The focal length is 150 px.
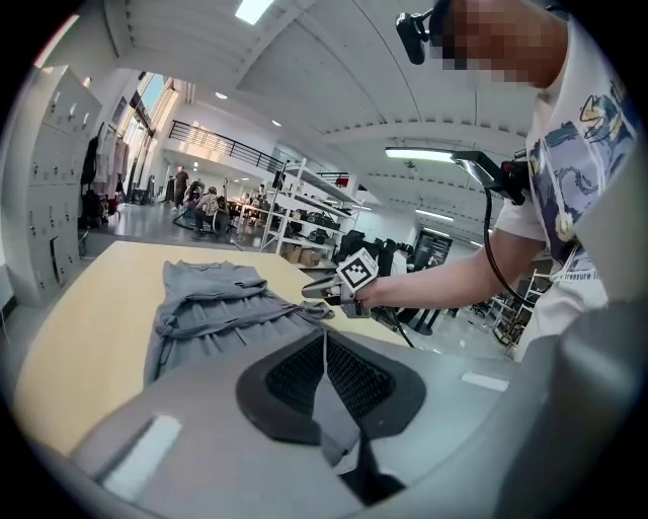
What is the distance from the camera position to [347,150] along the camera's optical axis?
118.30 inches

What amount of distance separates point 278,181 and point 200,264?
244.6cm

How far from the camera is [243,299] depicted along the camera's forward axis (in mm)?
448

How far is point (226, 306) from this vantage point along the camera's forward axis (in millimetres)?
382

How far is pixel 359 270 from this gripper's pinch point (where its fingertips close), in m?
0.225

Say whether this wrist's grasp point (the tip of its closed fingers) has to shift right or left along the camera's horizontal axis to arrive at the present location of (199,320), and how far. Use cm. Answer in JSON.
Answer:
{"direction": "left", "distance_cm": 28.8}

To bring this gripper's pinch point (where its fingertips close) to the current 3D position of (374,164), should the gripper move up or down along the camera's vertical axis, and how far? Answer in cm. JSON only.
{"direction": "up", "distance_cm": 231.8}

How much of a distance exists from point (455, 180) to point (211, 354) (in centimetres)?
416.7

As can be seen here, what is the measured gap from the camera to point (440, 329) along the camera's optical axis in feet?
7.492

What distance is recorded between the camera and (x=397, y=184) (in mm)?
3884

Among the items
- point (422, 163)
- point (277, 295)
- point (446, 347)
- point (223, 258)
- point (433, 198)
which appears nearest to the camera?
point (277, 295)

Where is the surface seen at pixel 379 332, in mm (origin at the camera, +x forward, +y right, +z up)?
(514, 217, -281)

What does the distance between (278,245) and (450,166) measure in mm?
3429

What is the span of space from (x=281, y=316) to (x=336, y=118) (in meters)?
3.000

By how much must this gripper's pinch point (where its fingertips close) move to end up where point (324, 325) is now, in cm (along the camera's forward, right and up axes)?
(34.5, 0.3, -16.2)

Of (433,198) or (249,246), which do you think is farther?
(433,198)

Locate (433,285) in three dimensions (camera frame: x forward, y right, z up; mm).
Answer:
(275, 237, -59)

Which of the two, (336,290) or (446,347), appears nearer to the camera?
(336,290)

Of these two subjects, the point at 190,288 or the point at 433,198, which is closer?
the point at 190,288

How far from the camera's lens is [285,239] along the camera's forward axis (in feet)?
8.097

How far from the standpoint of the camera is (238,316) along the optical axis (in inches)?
13.97

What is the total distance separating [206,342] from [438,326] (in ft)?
11.529

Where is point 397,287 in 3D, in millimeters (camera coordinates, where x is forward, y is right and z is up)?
(310, 167, -65)

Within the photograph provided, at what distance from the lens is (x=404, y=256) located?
190.3 cm

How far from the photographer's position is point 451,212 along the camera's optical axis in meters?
4.013

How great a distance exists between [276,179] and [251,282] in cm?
260.5

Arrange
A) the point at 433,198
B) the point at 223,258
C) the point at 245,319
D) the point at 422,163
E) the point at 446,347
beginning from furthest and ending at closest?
the point at 433,198 → the point at 422,163 → the point at 446,347 → the point at 223,258 → the point at 245,319
